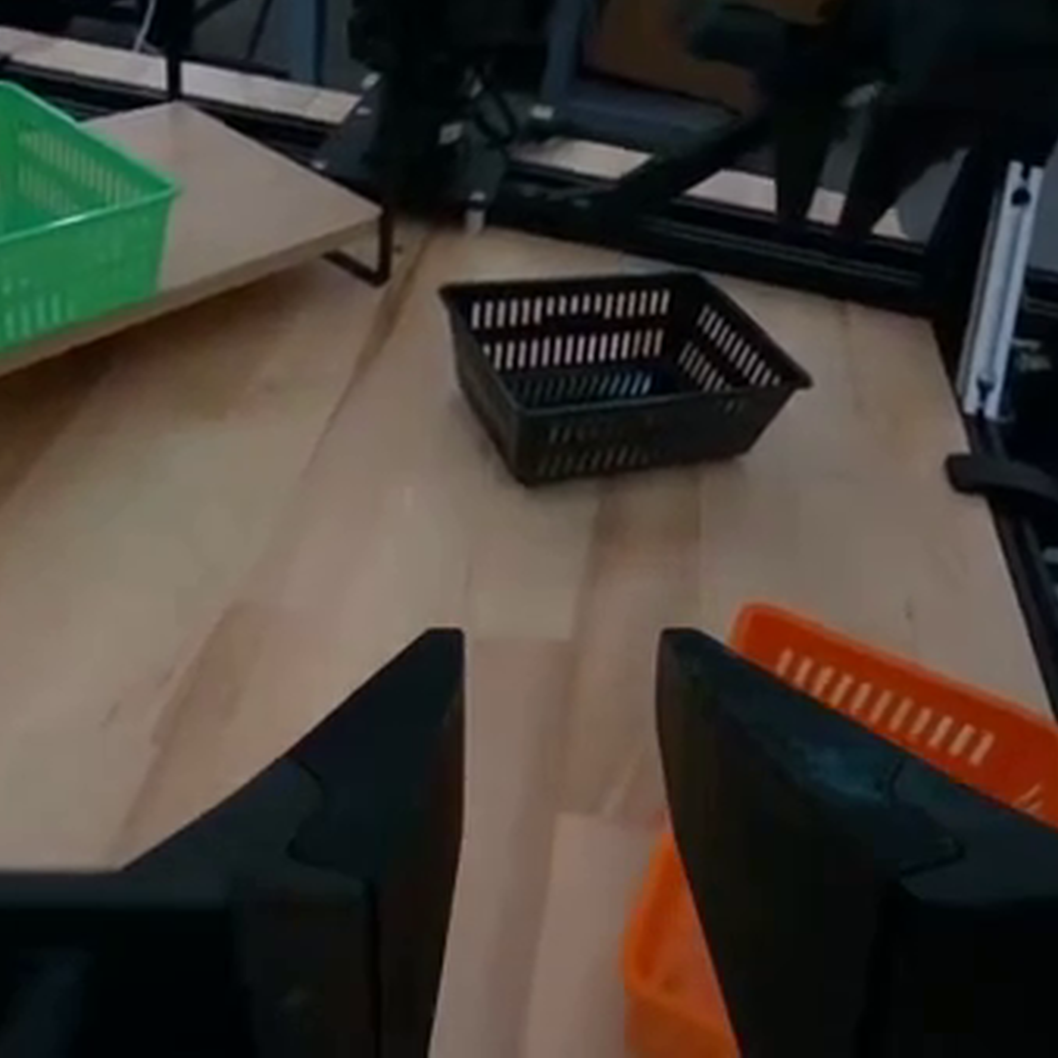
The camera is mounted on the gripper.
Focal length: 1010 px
Q1. If you stood beside the camera facing the same way as the lens, which side is the green basket seen at [54, 244] on, right or left?
A1. left

Q2. The orange basket seen at [962, 728] gets reached by a sideways scan starting at the image centre if the scan goes which way, left or right?
A2. right

